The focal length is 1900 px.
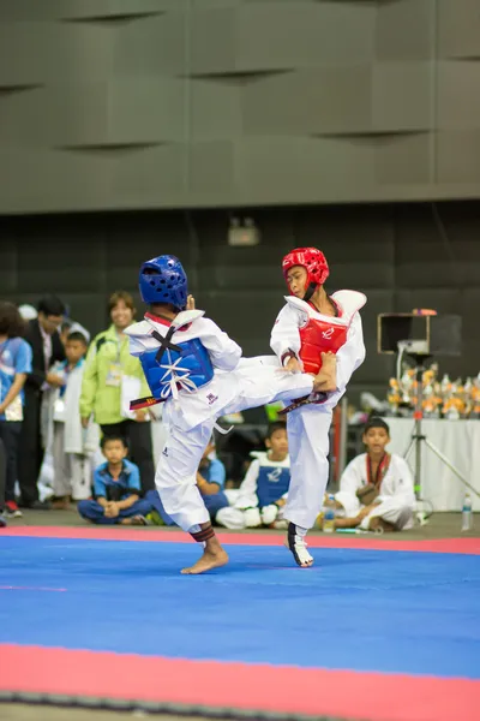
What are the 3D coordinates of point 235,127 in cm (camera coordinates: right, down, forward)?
(-4, -227, 1861)

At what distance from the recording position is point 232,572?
816cm

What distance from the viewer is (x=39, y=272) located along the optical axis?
2083 cm

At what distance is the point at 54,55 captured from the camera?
19306 millimetres

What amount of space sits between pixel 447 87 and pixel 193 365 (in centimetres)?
1044

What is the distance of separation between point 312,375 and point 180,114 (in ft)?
35.5

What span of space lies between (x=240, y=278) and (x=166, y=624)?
14.1 metres

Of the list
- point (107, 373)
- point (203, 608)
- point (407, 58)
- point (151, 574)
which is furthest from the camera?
point (407, 58)

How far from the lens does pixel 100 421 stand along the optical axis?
12.8 metres

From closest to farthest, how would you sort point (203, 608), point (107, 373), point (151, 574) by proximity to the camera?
1. point (203, 608)
2. point (151, 574)
3. point (107, 373)

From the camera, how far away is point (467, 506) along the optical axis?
12.0 metres

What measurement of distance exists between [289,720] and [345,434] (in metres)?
10.7

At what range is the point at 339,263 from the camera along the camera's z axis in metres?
19.5

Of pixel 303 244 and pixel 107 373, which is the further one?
pixel 303 244

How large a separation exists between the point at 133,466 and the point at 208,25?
7.39 metres

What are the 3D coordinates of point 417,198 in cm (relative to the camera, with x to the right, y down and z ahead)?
(167, -152, 1795)

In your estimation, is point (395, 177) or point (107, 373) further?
point (395, 177)

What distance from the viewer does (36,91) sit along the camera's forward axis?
1936 centimetres

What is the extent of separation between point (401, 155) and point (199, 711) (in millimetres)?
13990

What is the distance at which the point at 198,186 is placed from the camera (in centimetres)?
1876

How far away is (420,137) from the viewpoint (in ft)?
58.7

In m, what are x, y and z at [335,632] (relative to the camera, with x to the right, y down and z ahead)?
(0.29, 0.83, 5.78)

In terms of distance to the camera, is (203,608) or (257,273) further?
(257,273)
